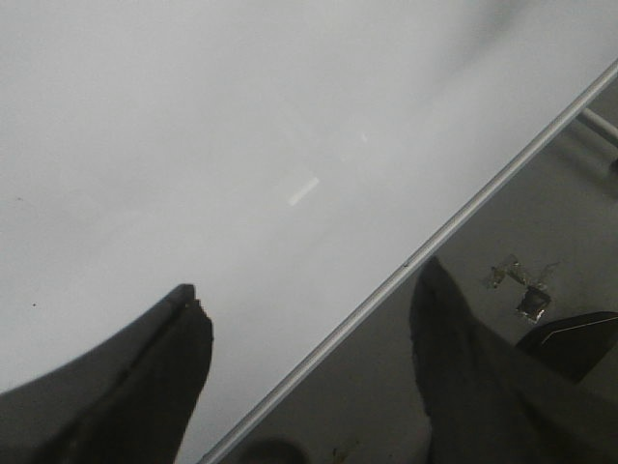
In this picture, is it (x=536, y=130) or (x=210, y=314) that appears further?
(x=536, y=130)

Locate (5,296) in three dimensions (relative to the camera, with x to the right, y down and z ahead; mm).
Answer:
(-180, 51, 282)

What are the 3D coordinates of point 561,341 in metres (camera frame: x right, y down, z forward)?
(0.495, 0.258, 0.940)

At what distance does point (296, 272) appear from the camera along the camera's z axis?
379 millimetres

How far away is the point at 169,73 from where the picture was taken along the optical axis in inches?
10.90

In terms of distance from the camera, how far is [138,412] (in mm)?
78

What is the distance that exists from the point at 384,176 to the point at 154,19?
0.204 meters

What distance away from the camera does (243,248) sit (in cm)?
34.7

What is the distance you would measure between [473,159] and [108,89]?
0.987 ft

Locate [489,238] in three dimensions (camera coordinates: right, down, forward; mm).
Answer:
(429, 66, 1138)

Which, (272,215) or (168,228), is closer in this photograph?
(168,228)

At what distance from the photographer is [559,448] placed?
6.3 centimetres

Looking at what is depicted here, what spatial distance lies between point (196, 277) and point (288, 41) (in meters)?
0.173

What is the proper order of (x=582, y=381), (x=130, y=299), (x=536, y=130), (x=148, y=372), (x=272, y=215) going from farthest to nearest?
(x=582, y=381) → (x=536, y=130) → (x=272, y=215) → (x=130, y=299) → (x=148, y=372)

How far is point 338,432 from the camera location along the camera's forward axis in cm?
105.8

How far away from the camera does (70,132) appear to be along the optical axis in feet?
0.867

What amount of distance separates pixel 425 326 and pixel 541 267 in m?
1.121

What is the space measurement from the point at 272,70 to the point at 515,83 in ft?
0.730

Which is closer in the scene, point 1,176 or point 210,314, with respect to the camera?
point 1,176

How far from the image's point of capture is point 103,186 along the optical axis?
0.284 meters

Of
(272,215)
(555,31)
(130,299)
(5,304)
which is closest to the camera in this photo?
(5,304)

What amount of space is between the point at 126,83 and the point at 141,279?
128 millimetres

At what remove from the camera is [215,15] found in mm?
276
